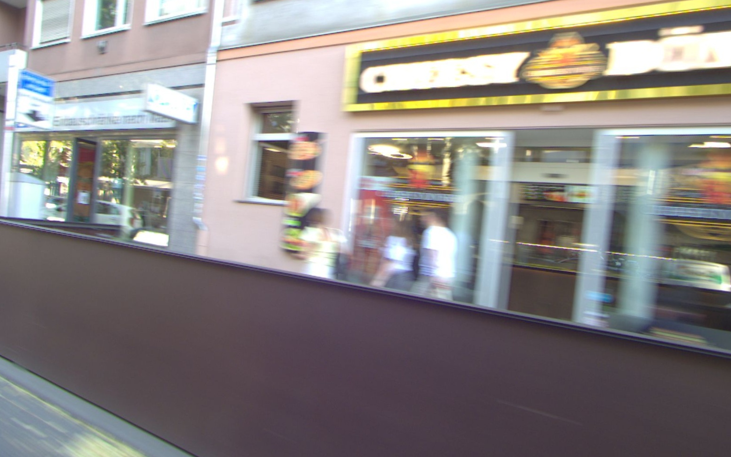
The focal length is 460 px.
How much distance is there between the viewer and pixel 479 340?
6302mm

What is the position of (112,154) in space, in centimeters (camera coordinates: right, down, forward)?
(-1793, -500, 3182)

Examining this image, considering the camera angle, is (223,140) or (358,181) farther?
(223,140)

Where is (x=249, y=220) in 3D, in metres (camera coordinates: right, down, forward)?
(-2.11, -0.14, 8.32)

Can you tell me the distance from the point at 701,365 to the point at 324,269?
365cm

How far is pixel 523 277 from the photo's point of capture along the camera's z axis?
848cm

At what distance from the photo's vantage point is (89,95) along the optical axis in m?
10.8

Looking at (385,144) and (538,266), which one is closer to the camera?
(385,144)

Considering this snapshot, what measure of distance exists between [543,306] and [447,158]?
441cm

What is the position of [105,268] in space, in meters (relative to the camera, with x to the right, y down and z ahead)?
(-1.95, 0.29, 3.34)

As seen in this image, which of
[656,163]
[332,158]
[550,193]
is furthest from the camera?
[550,193]

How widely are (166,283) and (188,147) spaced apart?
6791 mm

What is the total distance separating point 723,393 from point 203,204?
8.17 meters

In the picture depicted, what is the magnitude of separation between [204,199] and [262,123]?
1.86 metres

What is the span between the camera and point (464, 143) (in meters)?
6.73

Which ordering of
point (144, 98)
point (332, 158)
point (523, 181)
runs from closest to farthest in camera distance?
point (523, 181)
point (332, 158)
point (144, 98)

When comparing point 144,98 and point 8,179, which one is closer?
point 144,98

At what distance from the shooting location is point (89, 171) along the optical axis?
44.5 feet

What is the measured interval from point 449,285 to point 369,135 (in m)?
2.62

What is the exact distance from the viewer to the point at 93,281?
133 inches

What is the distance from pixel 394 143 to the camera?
766 cm

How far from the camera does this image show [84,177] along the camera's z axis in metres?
13.5

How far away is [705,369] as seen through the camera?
8.90 ft
